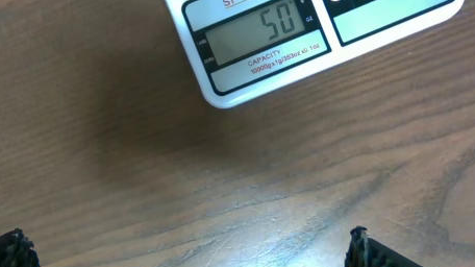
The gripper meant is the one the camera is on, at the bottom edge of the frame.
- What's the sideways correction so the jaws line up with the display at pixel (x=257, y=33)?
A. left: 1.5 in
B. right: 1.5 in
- B.
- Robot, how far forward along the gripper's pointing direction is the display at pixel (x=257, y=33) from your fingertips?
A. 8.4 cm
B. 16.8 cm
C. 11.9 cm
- C.
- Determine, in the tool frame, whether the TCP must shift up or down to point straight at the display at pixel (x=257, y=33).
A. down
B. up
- B.
